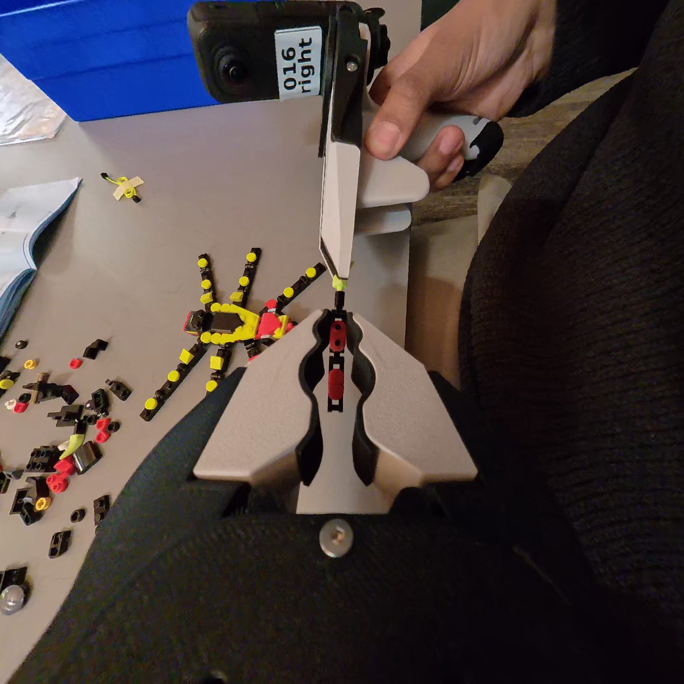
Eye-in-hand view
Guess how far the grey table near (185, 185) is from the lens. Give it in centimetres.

30.5 centimetres

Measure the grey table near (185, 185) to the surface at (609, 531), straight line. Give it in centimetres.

41.5 centimetres

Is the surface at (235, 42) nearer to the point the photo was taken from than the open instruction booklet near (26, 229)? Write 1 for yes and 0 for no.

1

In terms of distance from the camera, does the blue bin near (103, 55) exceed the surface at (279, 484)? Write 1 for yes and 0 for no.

1

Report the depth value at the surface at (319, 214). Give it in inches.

10.3 inches

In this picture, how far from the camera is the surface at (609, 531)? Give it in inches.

4.7 inches

